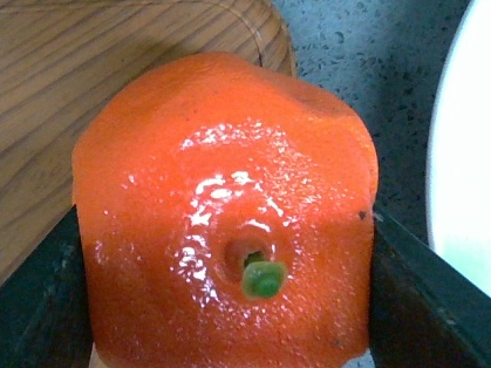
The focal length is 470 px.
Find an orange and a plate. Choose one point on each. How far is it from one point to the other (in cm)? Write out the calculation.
Orange: at (226, 177), depth ≈ 7.7 cm
Plate: at (489, 188), depth ≈ 13.7 cm
Gap across the image ≈ 8.5 cm
Depth gap = 13.7 - 7.7 = 6.0 cm
Distance = √(gap across the image² + depth gap²) = √(8.5² + 6.0²) = 10.4 cm
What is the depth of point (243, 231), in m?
0.077
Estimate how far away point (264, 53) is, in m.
0.145
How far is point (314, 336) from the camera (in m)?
0.079
